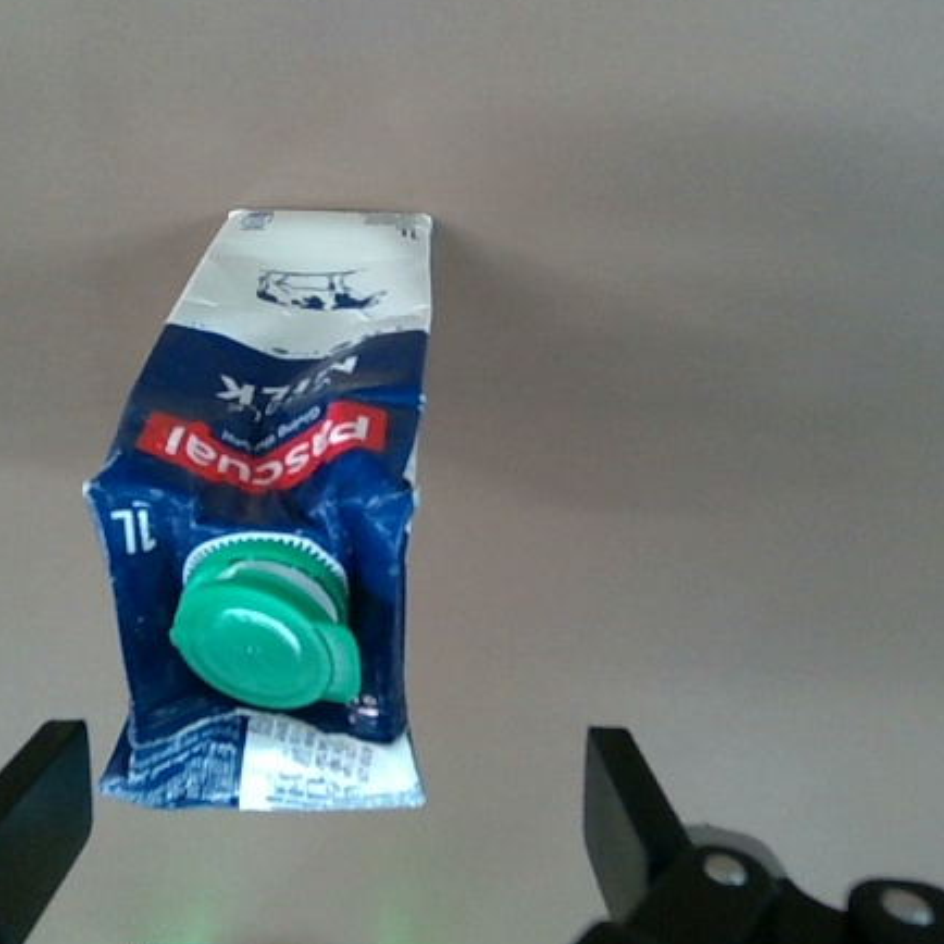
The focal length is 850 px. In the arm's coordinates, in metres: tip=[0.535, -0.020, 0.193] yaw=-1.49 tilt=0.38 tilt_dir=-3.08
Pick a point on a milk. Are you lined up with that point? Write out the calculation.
Milk: pixel (270, 538)
Spot straight below the gripper: (345, 746)
Offset right in the image ≈ -0.011 m
Offset up in the image ≈ 0.045 m
Image right, in the arm's axes = (cos(yaw), sin(yaw)) = (cos(-1.49), sin(-1.49)) = (0.081, -0.997)
Image up, in the arm's axes = (-sin(yaw), cos(yaw)) = (0.997, 0.081)
Move = offset right × image right + offset up × image up = -0.011 × (0.081, -0.997) + 0.045 × (0.997, 0.081) = (0.044, 0.015) m
New position = tip + move = (0.535, -0.020) + (0.044, 0.015) = (0.579, -0.005) m
Distance to move = √(0.044² + 0.015²) = 0.046 m
Lined up (within 0.02 m)? 0.046 ≥ 0.02, so no
